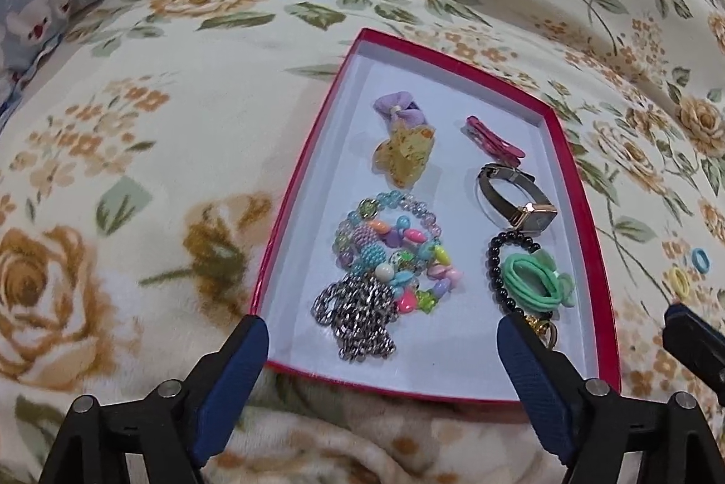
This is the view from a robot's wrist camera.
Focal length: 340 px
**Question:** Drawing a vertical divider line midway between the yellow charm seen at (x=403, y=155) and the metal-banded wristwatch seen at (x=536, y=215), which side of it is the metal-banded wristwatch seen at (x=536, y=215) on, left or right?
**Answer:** right

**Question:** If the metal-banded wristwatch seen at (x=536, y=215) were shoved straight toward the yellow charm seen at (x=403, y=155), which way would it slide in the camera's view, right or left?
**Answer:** left

